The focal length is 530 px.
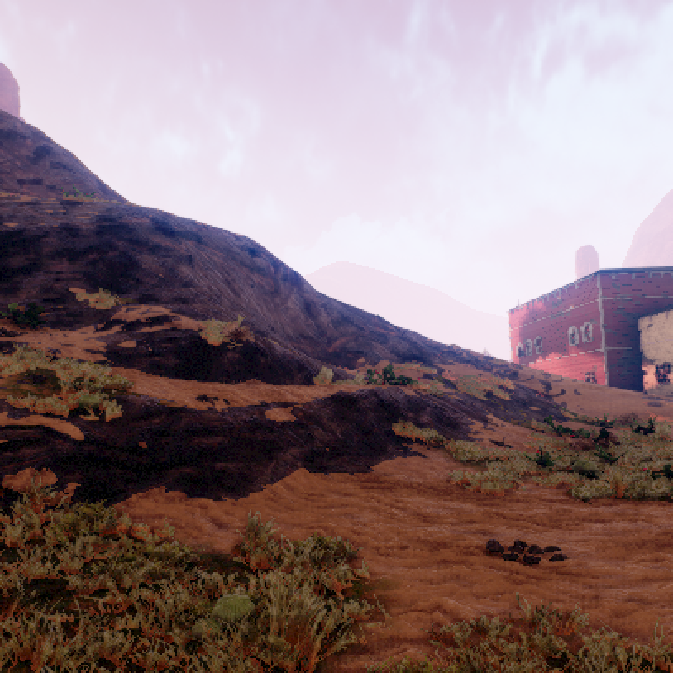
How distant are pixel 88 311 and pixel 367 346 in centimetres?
1409

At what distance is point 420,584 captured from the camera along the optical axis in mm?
3527

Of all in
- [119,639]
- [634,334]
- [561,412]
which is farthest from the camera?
[634,334]

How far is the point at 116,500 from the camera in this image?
5.22m

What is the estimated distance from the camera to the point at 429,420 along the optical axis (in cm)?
1106

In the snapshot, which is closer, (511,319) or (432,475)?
(432,475)

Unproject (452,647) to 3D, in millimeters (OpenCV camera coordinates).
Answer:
(566, 1527, 2437)

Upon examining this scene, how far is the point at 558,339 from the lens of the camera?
4878 cm

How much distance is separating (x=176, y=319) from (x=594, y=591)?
422 inches

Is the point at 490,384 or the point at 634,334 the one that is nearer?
the point at 490,384

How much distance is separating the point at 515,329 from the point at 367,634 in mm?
57718

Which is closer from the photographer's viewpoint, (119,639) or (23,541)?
(119,639)

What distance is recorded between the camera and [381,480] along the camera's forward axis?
7191 millimetres

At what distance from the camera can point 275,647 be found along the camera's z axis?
2508 millimetres

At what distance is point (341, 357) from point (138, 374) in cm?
1440

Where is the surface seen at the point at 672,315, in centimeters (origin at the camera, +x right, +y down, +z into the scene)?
(2388, -132, 3783)

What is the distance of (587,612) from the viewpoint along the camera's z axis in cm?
294

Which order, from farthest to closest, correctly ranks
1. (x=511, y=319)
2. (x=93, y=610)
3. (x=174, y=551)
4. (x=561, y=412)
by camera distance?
(x=511, y=319)
(x=561, y=412)
(x=174, y=551)
(x=93, y=610)

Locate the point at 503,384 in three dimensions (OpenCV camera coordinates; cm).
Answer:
(707, 214, 2227)

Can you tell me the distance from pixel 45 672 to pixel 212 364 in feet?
28.5

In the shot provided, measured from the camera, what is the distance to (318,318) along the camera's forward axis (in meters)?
25.1

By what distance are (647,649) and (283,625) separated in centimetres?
173

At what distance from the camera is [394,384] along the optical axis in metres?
13.3
